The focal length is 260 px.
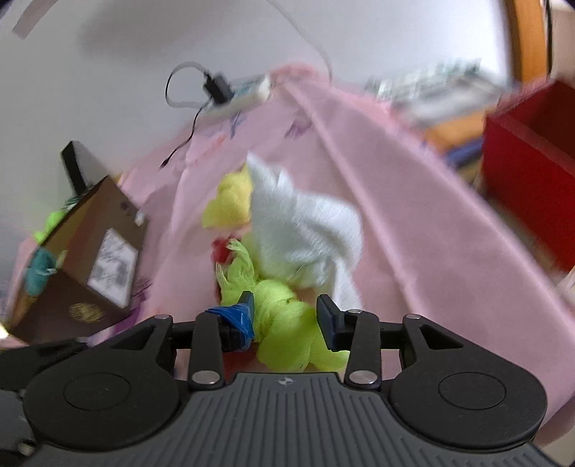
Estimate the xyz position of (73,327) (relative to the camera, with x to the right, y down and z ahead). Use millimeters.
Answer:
(-296, 130, 267)

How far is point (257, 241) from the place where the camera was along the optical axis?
19.3cm

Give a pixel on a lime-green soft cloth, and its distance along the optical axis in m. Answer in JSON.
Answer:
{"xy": [284, 320], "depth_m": 0.130}

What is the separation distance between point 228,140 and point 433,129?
374 mm

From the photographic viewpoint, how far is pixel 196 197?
1.249 ft

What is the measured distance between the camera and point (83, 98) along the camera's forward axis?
49.9 centimetres

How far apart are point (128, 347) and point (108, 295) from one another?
260mm

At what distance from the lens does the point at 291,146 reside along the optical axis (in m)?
0.355

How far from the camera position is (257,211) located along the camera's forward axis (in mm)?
198

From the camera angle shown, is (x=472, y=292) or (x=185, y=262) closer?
(x=472, y=292)

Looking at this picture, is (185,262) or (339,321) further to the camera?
(185,262)

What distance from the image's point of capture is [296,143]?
0.356 meters

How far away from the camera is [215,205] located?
0.286 m

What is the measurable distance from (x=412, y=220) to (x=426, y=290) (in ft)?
0.212

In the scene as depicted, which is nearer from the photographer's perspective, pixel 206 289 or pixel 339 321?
pixel 339 321

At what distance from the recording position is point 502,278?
0.467ft

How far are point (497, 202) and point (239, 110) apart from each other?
52.6 cm

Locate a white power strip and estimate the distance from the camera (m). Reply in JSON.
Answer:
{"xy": [241, 97], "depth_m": 0.526}

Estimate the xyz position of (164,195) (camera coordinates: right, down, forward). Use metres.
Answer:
(-0.219, -0.068, 0.443)

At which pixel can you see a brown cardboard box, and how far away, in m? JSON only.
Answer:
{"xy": [90, 262], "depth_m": 0.256}

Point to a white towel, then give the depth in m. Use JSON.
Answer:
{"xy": [306, 226], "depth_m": 0.170}
